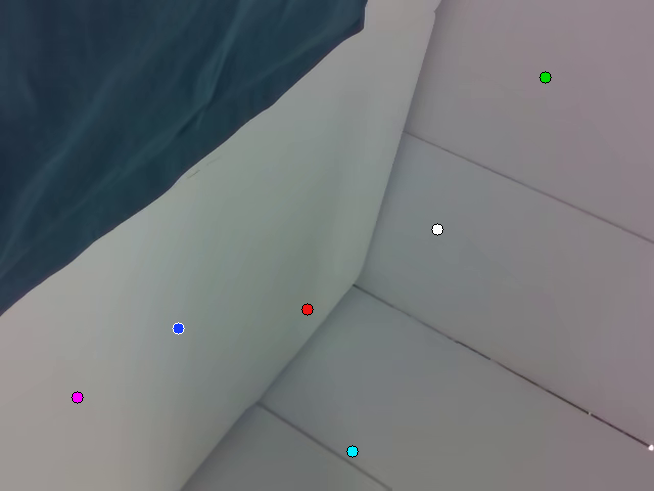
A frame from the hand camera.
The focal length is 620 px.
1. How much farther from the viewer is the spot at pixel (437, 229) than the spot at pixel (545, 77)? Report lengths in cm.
20.9
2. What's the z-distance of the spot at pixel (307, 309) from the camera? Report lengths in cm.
106.6
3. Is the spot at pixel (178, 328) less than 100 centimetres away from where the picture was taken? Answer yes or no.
Yes.
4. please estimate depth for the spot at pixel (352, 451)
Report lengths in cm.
102.4
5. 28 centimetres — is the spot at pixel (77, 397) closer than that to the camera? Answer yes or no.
No.
